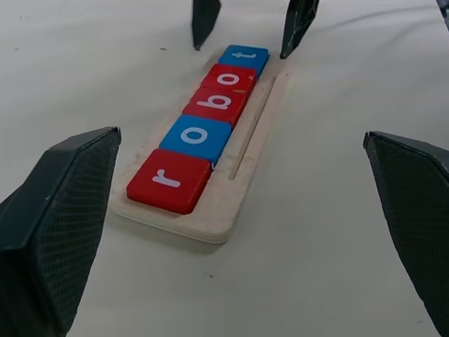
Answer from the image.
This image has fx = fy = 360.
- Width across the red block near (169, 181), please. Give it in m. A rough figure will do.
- Approx. 0.03 m
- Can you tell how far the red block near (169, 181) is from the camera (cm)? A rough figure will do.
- Approx. 17 cm
